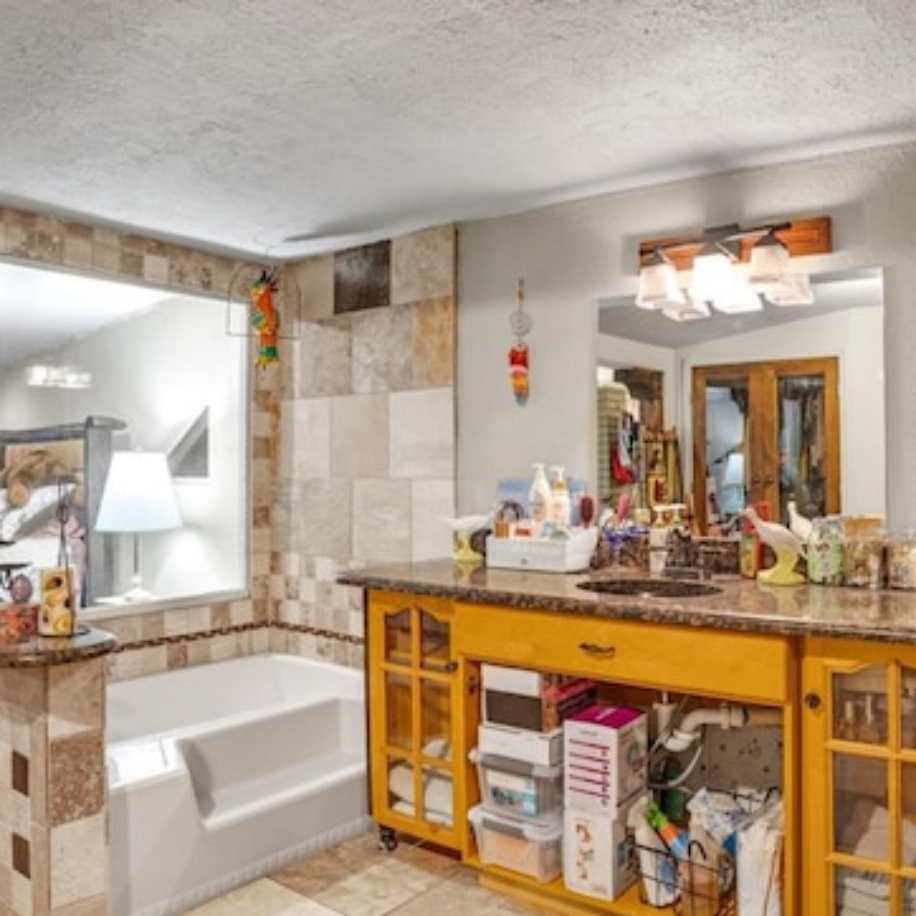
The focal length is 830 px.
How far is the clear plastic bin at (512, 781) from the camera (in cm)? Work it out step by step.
Edge pixels: (478, 779), (562, 794)
Physical size ~ 23.0 cm
Size in pixels = sqrt((562 - 478)**2 + (794 - 779)**2) = 85 px
Depth = focal length * physical size / size in pixels = 830 * 23.0 / 85 = 224.6 cm
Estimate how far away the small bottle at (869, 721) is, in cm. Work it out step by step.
Edge pixels: (872, 692), (870, 743)
Physical size ~ 11.0 cm
Size in pixels = sqrt((872 - 870)**2 + (743 - 692)**2) = 51 px
Depth = focal length * physical size / size in pixels = 830 * 11.0 / 51 = 179.0 cm
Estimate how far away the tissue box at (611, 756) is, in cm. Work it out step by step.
Edge pixels: (606, 703), (606, 807)
Physical size ~ 26.5 cm
Size in pixels = 807 - 703 = 104 px
Depth = focal length * physical size / size in pixels = 830 * 26.5 / 104 = 211.5 cm
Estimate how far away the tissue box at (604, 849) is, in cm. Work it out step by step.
Edge pixels: (598, 804), (598, 900)
Physical size ~ 24.2 cm
Size in pixels = 900 - 804 = 96 px
Depth = focal length * physical size / size in pixels = 830 * 24.2 / 96 = 209.2 cm
